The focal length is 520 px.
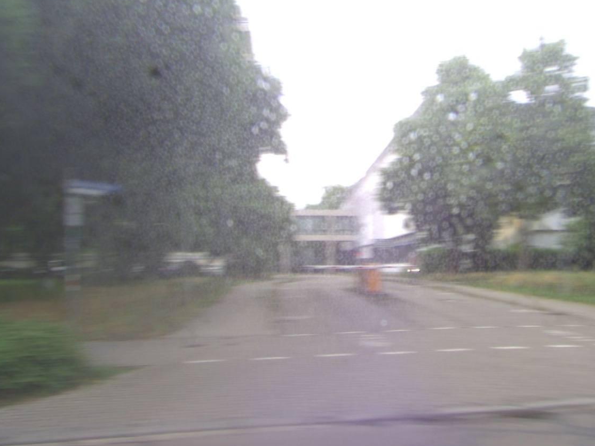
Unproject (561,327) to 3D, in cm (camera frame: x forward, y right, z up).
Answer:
(1078, 582, -219)

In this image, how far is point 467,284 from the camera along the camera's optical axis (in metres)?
26.0

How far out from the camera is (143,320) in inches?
496

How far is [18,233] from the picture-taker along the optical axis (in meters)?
31.7

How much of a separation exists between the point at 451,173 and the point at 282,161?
473 inches

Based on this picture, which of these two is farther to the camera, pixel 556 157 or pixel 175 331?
pixel 556 157

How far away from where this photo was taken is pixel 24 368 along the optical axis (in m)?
6.45

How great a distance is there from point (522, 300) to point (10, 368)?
1551 centimetres

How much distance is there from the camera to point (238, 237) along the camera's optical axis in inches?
1517

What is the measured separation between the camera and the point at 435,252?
4188 centimetres

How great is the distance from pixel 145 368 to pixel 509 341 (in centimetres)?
625

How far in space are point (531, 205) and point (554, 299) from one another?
327 inches

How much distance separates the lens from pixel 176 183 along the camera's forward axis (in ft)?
78.4

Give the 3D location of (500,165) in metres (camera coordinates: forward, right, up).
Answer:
(24.60, 9.80, 2.72)

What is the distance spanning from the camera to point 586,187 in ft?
78.2

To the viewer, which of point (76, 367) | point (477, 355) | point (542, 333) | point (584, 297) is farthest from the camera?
point (584, 297)

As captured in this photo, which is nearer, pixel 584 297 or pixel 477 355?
pixel 477 355

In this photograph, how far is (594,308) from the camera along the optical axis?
46.3 feet

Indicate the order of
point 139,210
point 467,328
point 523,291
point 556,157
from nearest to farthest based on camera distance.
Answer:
point 467,328, point 523,291, point 556,157, point 139,210

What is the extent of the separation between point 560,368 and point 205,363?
5176mm

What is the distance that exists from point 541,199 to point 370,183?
165 feet

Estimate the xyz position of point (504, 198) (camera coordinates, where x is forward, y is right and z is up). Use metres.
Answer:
(24.87, 10.16, 1.21)

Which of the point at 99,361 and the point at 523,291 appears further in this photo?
the point at 523,291
